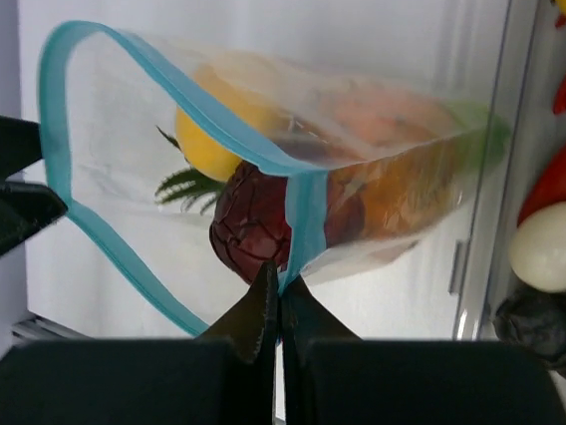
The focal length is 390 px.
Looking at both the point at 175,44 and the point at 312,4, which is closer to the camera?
the point at 312,4

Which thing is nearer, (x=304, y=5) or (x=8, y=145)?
(x=8, y=145)

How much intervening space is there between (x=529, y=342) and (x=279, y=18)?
1.155 ft

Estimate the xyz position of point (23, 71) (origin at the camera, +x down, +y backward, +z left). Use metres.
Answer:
(-0.222, -0.613, 0.408)

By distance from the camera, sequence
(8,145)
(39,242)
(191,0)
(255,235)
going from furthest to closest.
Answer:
1. (39,242)
2. (191,0)
3. (8,145)
4. (255,235)

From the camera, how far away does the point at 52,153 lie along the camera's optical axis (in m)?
0.200

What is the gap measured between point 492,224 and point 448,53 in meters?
0.143

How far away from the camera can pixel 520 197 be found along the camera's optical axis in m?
0.295

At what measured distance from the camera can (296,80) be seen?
1.241 feet

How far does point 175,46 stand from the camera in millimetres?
447

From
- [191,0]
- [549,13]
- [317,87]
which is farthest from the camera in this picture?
[191,0]

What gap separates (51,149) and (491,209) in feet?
1.009

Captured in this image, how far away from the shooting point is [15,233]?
0.141 meters

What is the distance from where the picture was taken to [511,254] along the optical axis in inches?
10.59

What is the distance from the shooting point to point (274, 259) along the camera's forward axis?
0.155 metres

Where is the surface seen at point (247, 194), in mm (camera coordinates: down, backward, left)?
(-8, -166, 15)

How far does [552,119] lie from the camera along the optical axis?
28.1 centimetres

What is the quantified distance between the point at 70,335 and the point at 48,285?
0.090 meters

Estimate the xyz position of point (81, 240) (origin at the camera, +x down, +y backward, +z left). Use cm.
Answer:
(4.2, -57.3, 29.8)

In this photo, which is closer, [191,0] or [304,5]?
[304,5]

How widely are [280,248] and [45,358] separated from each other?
0.407 ft

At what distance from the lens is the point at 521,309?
260mm

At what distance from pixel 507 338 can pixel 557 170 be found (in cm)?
12.0
